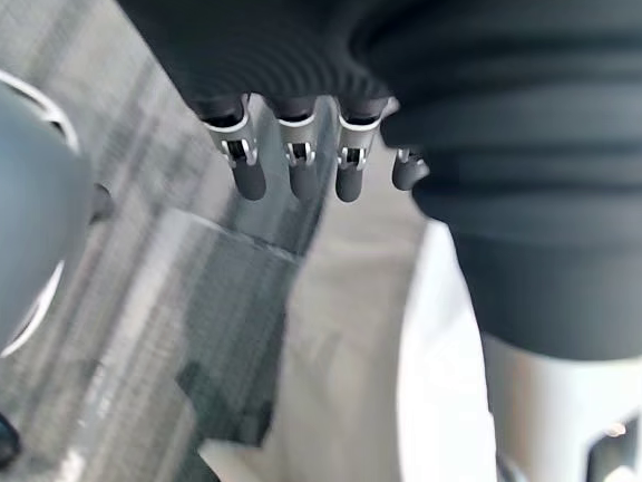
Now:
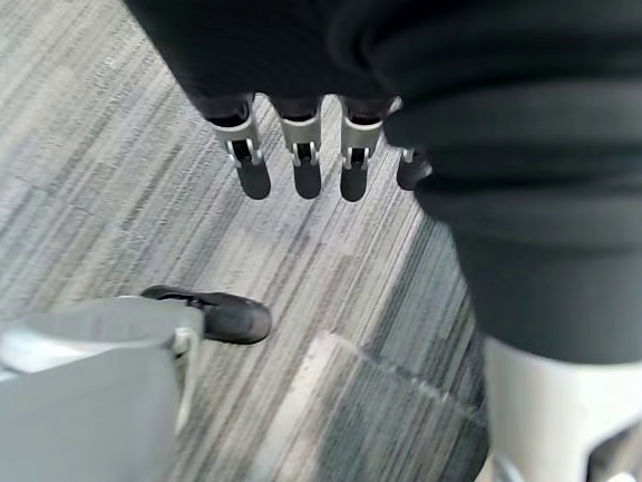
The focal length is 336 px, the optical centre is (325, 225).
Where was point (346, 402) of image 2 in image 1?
[206, 270]
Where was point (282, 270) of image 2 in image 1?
[122, 148]
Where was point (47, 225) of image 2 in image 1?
out of view
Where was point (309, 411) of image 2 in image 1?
[167, 281]
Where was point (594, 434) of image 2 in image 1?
on the gripper
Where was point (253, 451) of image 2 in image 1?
[110, 325]
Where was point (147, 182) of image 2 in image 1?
out of view
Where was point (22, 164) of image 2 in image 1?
out of view
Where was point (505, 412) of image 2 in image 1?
on the gripper
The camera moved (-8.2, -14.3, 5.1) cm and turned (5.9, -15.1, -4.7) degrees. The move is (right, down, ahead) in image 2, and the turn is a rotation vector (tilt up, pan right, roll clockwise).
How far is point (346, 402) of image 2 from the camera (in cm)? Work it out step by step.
Match in image 1: (206, 270)
Lens distortion: small
Corrected for the turn = (206, 270) rotated by (-5.9, 15.1, 4.7) degrees = (293, 296)
Shift in y = 296 - 402 = -106 px
Pixels from centre = 296 - 225 = 71 px
Depth = (focal length * move down - pixels from centre * move ahead) / shift = (336 * (-14.3) - 71 * 5.1) / (-106) = (-4804.8 - 362.1) / (-106) = -5166.9 / (-106) = 48.7 cm
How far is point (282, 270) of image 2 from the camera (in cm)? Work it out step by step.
Match in image 1: (122, 148)
Lens distortion: small
Corrected for the turn = (122, 148) rotated by (-5.9, 15.1, 4.7) degrees = (235, 179)
Shift in y = 179 - 270 = -91 px
Pixels from centre = 179 - 225 = -46 px
Depth = (focal length * move down - pixels from centre * move ahead) / shift = (336 * (-14.3) - (-46) * 5.1) / (-91) = (-4804.8 - (-234.6)) / (-91) = -4570.2 / (-91) = 50.2 cm
